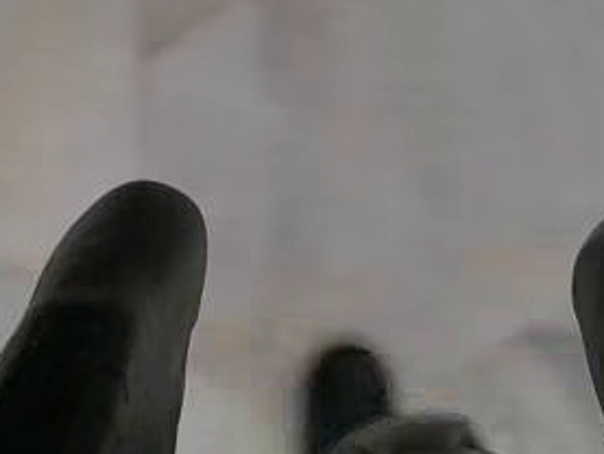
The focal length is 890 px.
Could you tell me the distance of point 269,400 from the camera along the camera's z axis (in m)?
0.67

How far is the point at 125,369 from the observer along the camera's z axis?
0.07 m

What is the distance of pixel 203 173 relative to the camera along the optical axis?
67.1 cm

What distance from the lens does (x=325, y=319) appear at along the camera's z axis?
673mm

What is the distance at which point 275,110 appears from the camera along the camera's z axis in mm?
670

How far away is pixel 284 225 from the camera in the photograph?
2.204 ft

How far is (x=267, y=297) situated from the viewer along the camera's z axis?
673mm

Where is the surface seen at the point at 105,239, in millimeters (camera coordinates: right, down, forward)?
(-20, 1, 90)

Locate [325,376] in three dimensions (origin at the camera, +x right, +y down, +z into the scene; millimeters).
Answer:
(17, 113, 671)

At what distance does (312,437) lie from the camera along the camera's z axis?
67.1 centimetres

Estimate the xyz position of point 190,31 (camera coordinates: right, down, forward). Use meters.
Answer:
(-0.084, -0.147, 0.669)

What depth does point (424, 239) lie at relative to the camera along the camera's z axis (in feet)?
2.21
